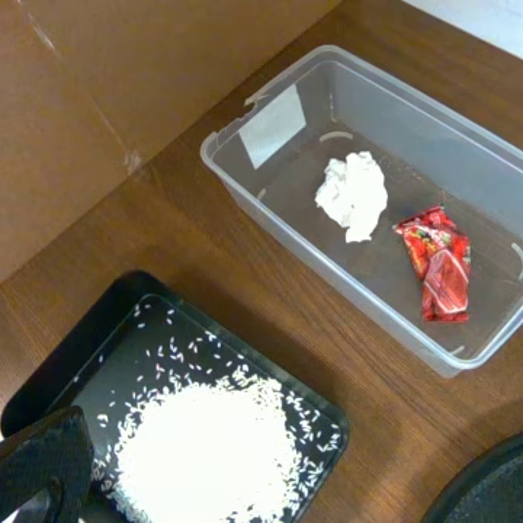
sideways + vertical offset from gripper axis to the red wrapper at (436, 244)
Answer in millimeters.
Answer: Right by 104 millimeters, down by 107 millimeters.
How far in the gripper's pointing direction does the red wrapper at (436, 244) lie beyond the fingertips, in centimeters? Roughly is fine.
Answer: 33 centimeters.
